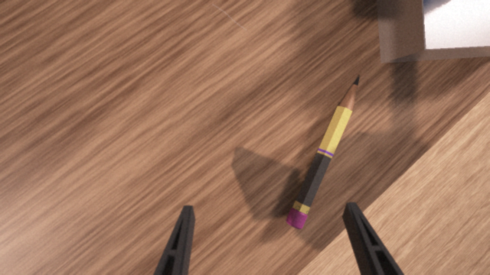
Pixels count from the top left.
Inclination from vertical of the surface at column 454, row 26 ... 90 deg
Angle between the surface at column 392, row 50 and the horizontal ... 90 deg
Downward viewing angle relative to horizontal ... 76 deg
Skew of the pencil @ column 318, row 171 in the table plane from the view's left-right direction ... 65 deg
